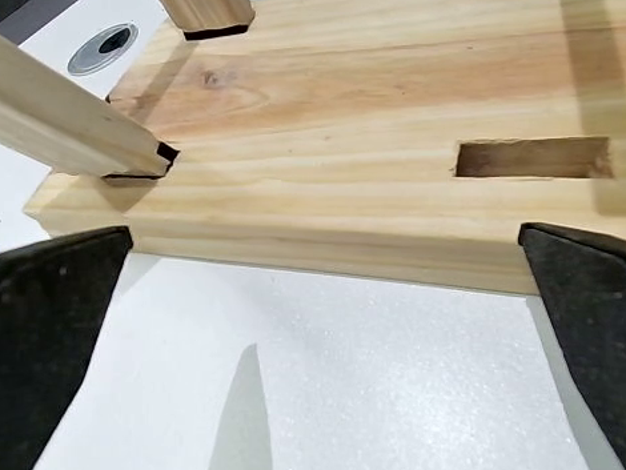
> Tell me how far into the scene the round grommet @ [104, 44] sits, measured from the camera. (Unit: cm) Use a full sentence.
The range from the camera to the round grommet @ [104, 44] is 33.3 cm.
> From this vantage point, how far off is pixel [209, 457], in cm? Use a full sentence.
Seen from the camera, pixel [209, 457] lies at a depth of 12.6 cm.
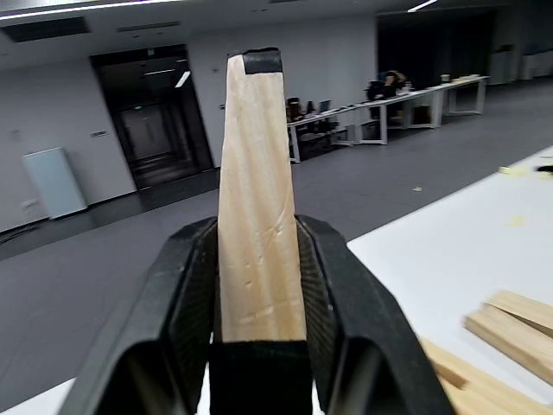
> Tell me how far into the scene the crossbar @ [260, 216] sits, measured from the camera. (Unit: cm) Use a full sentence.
The range from the camera to the crossbar @ [260, 216] is 8.8 cm.
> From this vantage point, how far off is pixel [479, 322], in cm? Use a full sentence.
Seen from the camera, pixel [479, 322] lies at a depth of 32.5 cm.
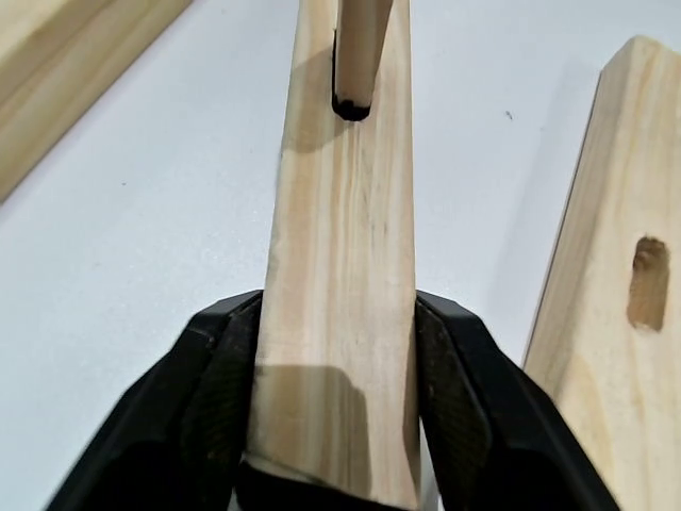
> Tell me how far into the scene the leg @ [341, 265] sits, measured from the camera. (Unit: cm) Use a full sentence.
The range from the camera to the leg @ [341, 265] is 8.6 cm.
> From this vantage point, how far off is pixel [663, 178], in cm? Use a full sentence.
Seen from the camera, pixel [663, 178] lies at a depth of 11.2 cm.
